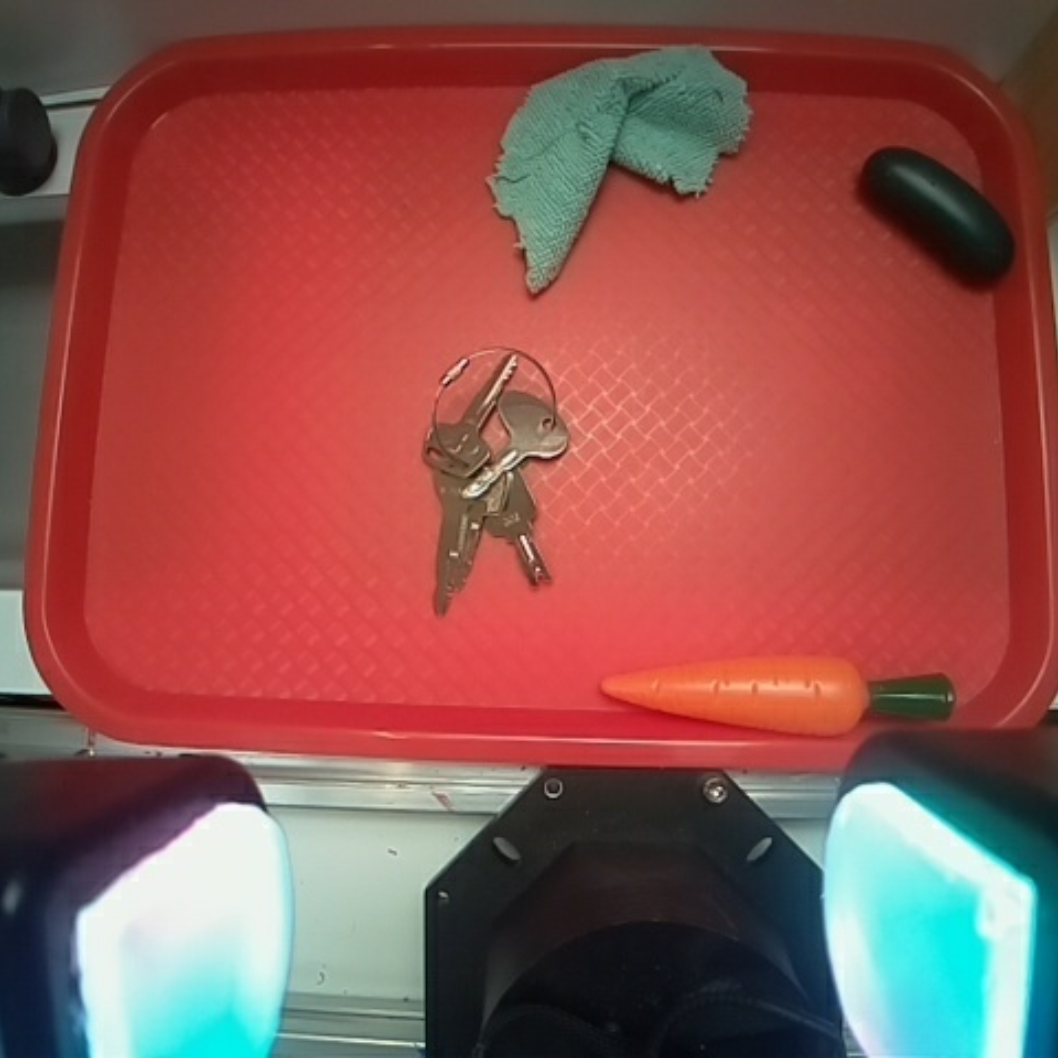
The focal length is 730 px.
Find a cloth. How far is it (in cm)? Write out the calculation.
Pixel: (620, 137)
Opposite edges: (498, 212), (730, 71)
Span in pixels = sqrt((730 - 498)^2 + (212 - 71)^2) = 271 px
Actual span: about 11.2 cm
Distance from the camera = focal length * actual span / span in pixels = 730 * 11.2 / 271 = 30.2 cm
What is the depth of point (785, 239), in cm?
29.9
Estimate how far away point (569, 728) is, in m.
0.27
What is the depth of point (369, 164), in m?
0.30
